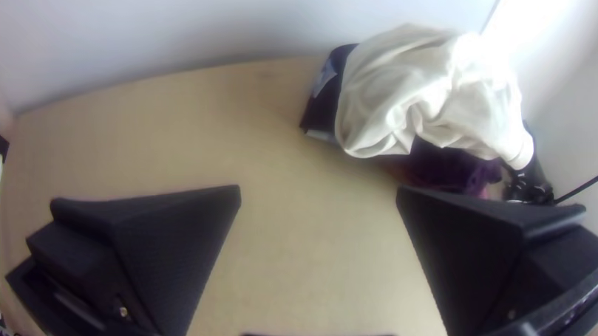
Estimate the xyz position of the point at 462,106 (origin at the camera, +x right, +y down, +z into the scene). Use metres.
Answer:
(0.166, -0.057, 0.214)

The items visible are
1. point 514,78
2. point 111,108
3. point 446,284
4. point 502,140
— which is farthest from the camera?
point 111,108

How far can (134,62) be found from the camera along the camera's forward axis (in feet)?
1.72

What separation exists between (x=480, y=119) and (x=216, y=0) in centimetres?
51.2

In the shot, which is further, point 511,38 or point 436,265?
point 511,38

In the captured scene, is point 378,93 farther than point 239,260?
No

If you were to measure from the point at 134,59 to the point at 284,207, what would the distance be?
0.55 meters

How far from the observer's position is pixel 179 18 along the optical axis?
442mm

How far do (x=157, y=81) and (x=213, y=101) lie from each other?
15.2 centimetres

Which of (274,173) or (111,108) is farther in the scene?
(111,108)

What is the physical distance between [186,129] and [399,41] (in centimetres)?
34.4

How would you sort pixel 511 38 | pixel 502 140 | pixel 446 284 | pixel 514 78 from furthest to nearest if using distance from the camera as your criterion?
pixel 511 38
pixel 514 78
pixel 502 140
pixel 446 284

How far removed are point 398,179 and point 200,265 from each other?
0.33m

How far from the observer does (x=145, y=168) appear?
36.4 cm

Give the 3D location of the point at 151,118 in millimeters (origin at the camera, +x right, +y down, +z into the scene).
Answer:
(-270, -79, 402)

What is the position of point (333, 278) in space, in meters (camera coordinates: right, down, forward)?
(0.041, 0.144, 0.304)

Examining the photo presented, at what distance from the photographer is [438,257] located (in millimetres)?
73

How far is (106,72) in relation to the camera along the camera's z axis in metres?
0.53

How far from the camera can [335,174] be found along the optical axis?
1.176 ft

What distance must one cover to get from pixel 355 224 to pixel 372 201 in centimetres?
4.1

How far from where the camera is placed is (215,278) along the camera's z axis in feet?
1.00

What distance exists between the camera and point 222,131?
0.39 m

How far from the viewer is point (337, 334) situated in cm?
27.3
